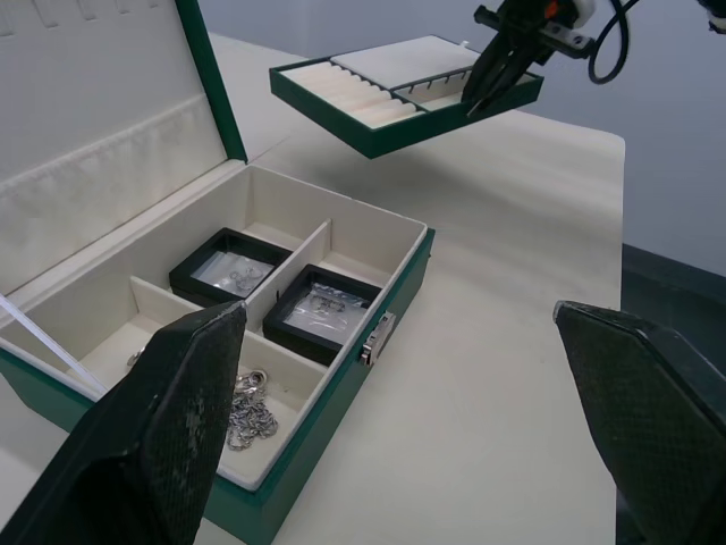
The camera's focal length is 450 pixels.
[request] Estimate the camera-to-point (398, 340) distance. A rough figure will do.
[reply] Point (398, 340) is at a depth of 13 inches.
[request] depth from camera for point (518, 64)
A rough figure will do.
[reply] Point (518, 64) has a depth from the camera of 14 inches.
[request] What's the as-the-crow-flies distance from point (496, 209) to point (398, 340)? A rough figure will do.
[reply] The distance of point (496, 209) from point (398, 340) is about 9 inches.
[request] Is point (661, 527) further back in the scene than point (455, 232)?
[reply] no
